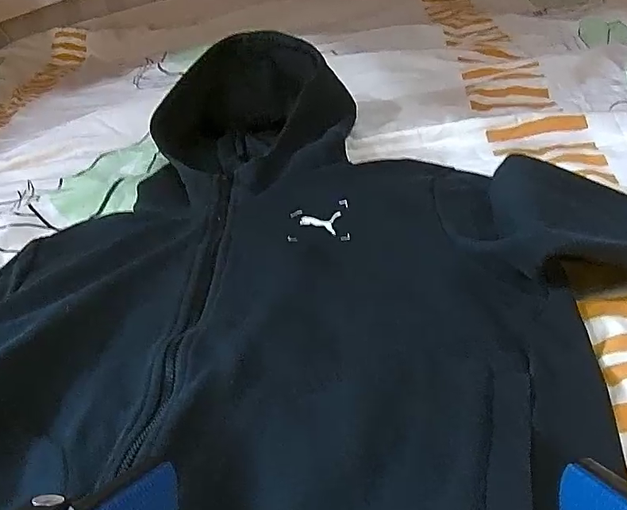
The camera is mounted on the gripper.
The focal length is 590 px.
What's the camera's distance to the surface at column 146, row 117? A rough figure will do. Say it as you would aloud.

Seventy-six centimetres

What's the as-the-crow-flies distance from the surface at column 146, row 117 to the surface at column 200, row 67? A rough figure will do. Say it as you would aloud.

Eighteen centimetres

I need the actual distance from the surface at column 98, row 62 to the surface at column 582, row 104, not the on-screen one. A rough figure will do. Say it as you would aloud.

One hundred three centimetres

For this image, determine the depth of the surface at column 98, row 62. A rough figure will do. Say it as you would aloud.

One hundred twenty-one centimetres

